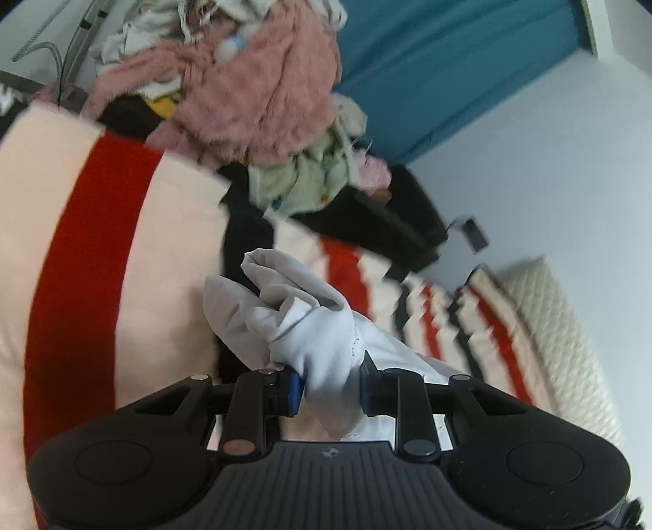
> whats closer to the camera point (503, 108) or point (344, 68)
point (344, 68)
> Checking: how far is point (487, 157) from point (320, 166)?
1.046 m
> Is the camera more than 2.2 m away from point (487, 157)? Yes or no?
no
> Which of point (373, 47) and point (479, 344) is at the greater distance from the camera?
point (373, 47)
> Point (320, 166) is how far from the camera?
1.102 m
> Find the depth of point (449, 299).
1.009 m
